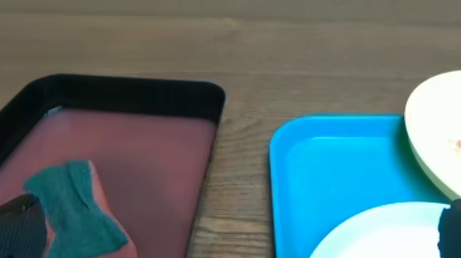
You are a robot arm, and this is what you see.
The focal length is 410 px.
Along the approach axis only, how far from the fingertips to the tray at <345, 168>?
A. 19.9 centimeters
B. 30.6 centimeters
A
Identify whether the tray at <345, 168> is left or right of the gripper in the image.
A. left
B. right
B
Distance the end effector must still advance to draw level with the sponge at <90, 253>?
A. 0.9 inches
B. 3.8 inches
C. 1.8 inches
B
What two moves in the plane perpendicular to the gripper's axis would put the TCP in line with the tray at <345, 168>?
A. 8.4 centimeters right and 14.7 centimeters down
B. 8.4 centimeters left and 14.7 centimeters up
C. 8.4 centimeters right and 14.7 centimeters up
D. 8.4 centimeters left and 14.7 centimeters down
A
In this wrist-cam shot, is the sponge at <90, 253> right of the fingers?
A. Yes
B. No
B
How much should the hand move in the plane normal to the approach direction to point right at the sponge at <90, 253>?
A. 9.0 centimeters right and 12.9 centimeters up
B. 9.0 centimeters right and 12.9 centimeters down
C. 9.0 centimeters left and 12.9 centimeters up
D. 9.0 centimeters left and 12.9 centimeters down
D
